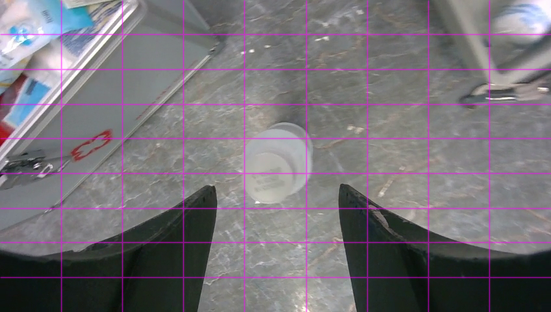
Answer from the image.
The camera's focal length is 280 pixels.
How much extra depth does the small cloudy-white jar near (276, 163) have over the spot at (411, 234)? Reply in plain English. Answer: Estimated 2.6 in.
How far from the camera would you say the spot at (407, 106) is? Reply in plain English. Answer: 8.9 in.
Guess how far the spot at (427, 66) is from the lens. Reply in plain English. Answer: That's 8.6 in.
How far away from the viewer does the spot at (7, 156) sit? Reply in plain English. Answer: Approximately 5.8 in.
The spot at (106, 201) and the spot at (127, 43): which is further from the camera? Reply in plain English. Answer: That would be the spot at (106, 201).
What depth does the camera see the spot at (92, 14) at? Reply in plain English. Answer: The spot at (92, 14) sits about 7.8 in away.
